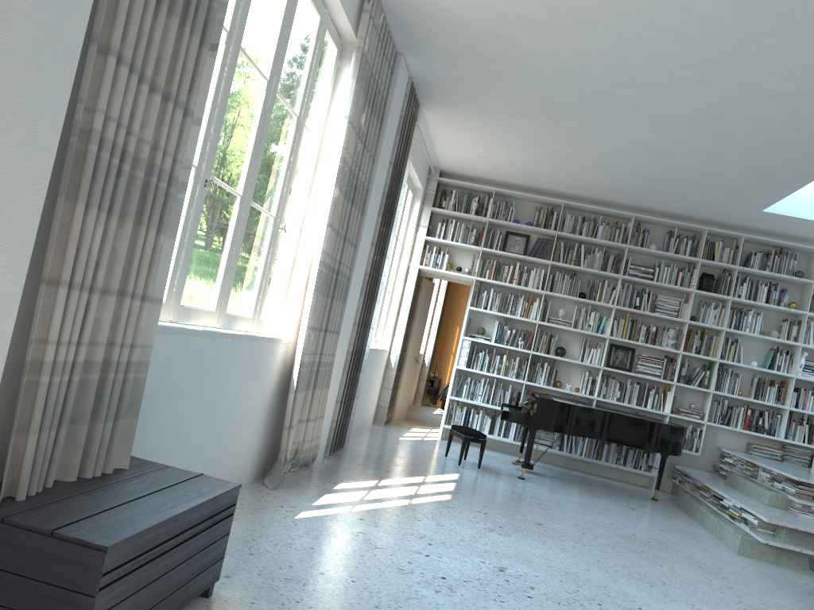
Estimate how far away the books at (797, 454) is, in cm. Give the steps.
Opposite edges: (783, 453), (812, 453)
Physical span ≈ 33.3 cm
Span in the image = 812 - 783 = 29 px
Focal length ≈ 700 px
Depth = focal length × physical span / span in the image = 700 × 33.3 / 29 = 803.8 cm
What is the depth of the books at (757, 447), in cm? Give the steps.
Opposite edges: (746, 445), (781, 451)
Physical span ≈ 41.8 cm
Span in the image = √((781 - 746)² + (451 - 445)²) = 36 px
Depth = focal length × physical span / span in the image = 700 × 41.8 / 36 = 812.8 cm
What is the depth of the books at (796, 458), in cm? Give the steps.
Opposite edges: (782, 458), (810, 458)
Physical span ≈ 32.1 cm
Span in the image = 810 - 782 = 28 px
Depth = focal length × physical span / span in the image = 700 × 32.1 / 28 = 802.5 cm
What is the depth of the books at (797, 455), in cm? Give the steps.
Opposite edges: (783, 454), (811, 455)
Physical span ≈ 32.2 cm
Span in the image = √((811 - 783)² + (455 - 454)²) = 28 px
Depth = focal length × physical span / span in the image = 700 × 32.2 / 28 = 805.0 cm
